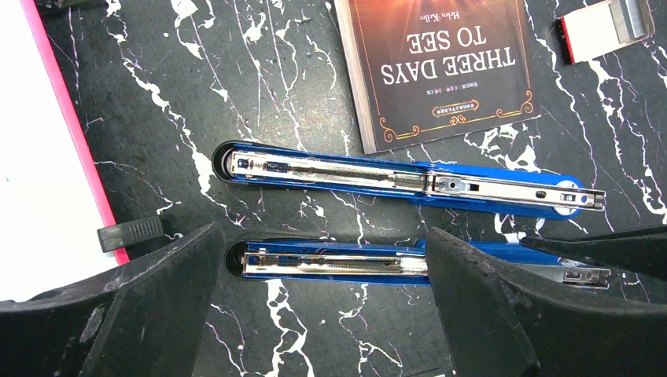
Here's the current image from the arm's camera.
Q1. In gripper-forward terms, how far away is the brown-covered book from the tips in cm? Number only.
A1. 14.0

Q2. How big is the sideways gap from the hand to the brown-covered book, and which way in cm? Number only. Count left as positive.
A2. -8.2

